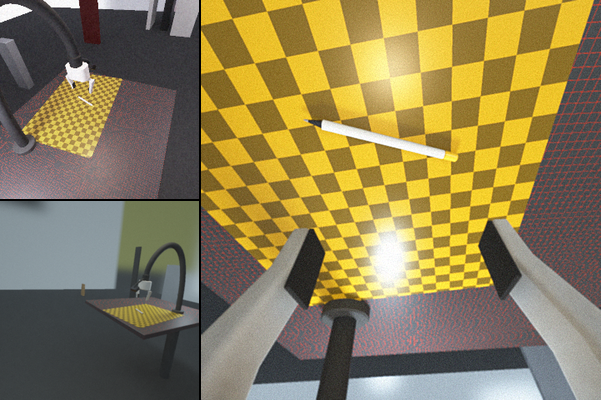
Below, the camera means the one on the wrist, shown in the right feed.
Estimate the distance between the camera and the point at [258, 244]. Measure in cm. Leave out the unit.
25.0
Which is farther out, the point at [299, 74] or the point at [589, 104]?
point at [589, 104]
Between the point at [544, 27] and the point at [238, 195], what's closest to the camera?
point at [544, 27]
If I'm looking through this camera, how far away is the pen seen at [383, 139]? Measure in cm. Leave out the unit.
16.4
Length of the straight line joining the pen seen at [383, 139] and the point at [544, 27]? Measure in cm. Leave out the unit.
13.5
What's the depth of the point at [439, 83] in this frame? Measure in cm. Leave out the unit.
14.7
